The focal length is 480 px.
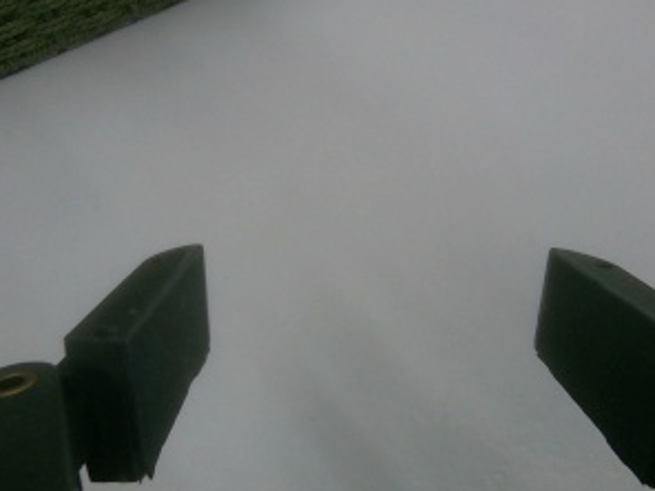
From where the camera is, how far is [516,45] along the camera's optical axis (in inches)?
12.24

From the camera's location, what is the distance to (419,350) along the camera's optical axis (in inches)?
7.47

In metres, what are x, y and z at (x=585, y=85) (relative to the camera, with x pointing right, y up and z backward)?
(0.155, 0.096, -0.285)

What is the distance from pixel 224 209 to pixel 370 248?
74 mm

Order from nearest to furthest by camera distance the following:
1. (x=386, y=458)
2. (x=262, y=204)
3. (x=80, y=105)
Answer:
(x=386, y=458) → (x=262, y=204) → (x=80, y=105)

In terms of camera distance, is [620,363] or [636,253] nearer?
[620,363]

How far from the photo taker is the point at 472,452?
0.550ft

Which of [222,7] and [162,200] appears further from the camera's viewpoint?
[222,7]

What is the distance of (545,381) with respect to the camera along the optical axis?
0.594ft

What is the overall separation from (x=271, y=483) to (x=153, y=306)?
0.11 metres

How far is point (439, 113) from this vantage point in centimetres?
27.2

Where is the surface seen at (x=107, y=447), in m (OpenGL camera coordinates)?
(-0.032, -0.029, -0.069)

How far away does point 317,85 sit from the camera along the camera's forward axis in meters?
0.29

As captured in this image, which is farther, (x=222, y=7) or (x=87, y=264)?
(x=222, y=7)

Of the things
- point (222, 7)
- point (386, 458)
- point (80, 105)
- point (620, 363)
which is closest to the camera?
point (620, 363)

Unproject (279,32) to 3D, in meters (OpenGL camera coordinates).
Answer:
(-0.032, 0.146, -0.326)

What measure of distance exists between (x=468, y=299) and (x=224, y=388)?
0.343 feet

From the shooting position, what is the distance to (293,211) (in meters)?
0.23

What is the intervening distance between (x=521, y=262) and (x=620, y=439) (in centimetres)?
14.3

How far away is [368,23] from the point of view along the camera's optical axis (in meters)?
0.33

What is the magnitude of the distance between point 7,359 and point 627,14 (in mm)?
420

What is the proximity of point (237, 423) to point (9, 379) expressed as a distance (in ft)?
0.39

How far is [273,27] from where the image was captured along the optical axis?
33.0 centimetres
